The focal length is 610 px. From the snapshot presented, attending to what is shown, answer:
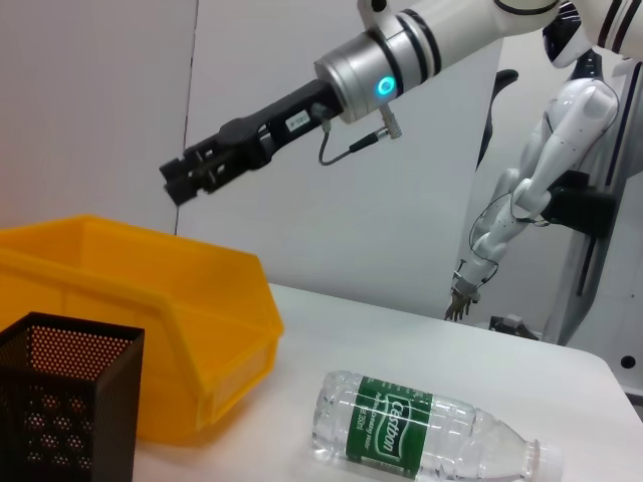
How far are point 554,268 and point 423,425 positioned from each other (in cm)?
225.1

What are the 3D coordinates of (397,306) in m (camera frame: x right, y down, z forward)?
(0.117, 0.090, 0.869)

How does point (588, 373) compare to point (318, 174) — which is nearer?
point (588, 373)

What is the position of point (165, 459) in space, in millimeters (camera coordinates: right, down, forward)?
(-105, 152, 432)

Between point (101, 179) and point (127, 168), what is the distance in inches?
2.08

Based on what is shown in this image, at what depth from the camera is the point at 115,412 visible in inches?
13.32

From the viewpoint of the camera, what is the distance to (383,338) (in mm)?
715

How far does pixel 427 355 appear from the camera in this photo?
2.240ft

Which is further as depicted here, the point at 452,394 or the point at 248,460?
the point at 452,394

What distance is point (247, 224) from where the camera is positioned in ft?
2.901

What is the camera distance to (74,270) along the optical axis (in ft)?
1.411

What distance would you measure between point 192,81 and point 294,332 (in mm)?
394

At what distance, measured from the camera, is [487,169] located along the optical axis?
2.658m

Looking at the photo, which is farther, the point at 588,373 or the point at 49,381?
the point at 588,373

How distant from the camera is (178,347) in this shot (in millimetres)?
413

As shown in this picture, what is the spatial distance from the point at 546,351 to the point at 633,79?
157.4 cm

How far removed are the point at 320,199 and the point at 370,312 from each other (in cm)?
17.6

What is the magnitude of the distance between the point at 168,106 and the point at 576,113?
149.3 cm

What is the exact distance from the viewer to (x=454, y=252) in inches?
33.28

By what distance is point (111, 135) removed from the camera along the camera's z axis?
69.4cm

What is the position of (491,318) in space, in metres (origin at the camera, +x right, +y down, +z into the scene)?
(0.702, 0.300, 2.438)

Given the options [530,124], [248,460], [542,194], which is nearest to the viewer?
[248,460]

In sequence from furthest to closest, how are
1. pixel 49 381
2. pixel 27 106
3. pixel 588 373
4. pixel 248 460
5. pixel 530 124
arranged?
1. pixel 530 124
2. pixel 588 373
3. pixel 27 106
4. pixel 248 460
5. pixel 49 381
